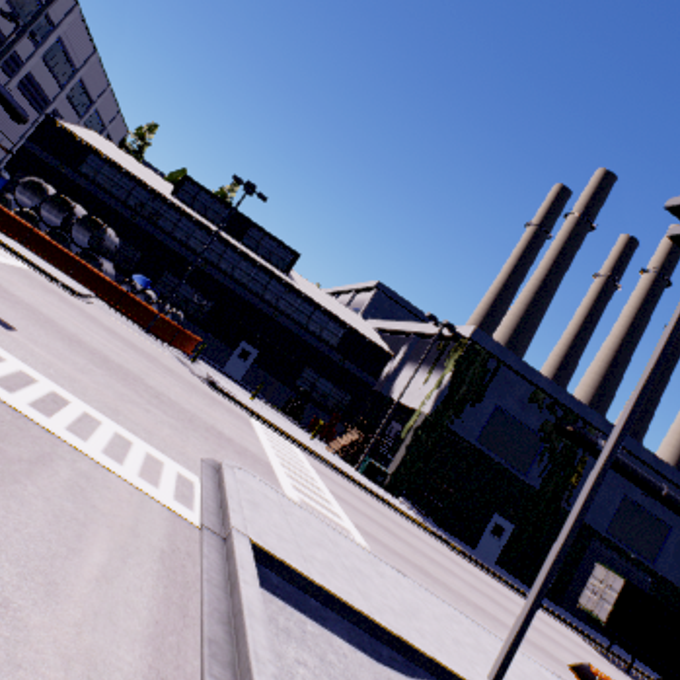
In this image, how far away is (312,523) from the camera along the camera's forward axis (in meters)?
15.0

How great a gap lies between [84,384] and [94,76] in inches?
1831

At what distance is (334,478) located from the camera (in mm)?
29221

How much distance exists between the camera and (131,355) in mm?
23290

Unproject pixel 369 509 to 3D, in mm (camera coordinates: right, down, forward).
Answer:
(1144, 6521, 26966)

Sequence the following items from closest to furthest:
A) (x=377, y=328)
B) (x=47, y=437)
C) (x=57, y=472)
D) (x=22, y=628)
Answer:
(x=22, y=628)
(x=57, y=472)
(x=47, y=437)
(x=377, y=328)

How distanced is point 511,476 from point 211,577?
1319 inches

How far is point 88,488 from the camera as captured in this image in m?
8.75

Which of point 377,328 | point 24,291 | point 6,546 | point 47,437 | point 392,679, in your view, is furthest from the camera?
point 377,328

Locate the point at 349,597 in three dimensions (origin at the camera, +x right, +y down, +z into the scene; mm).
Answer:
(141, 4095, 11291)

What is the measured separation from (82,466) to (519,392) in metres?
33.5

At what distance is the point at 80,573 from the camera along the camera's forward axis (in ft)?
21.6

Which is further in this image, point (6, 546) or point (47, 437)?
point (47, 437)

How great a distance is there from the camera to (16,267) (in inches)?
989

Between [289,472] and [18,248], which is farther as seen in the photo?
[18,248]

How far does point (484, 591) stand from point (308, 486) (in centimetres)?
935

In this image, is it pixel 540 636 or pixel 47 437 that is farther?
pixel 540 636

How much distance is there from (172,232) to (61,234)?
28.1 feet

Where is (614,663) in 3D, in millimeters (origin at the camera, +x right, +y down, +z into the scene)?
(13182, 15035, 33818)

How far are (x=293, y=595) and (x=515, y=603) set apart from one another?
2178cm

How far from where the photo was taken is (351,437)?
39.1m

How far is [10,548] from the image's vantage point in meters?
6.13

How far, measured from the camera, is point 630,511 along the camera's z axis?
41.6m
